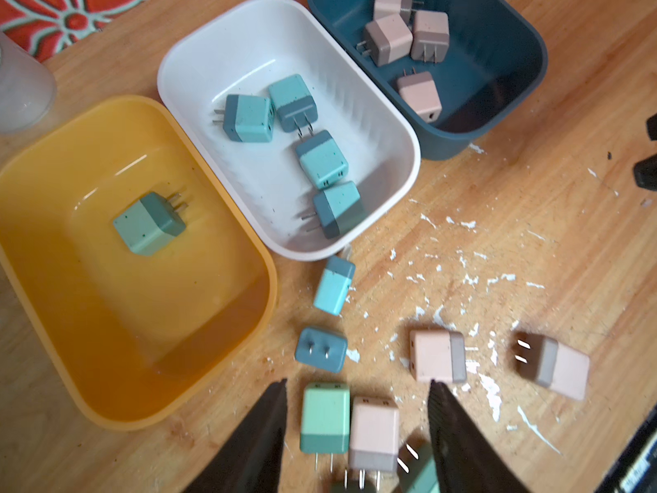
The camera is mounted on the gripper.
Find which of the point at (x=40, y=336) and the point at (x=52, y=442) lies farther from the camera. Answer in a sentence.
It would be the point at (x=52, y=442).
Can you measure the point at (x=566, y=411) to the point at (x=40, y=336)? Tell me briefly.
Just about 17.5 inches.
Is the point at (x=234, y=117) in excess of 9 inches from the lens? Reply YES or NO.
YES
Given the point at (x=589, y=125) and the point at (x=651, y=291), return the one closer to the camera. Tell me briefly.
Going with the point at (x=651, y=291).
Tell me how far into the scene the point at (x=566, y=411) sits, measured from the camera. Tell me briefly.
Around 9.7 inches.
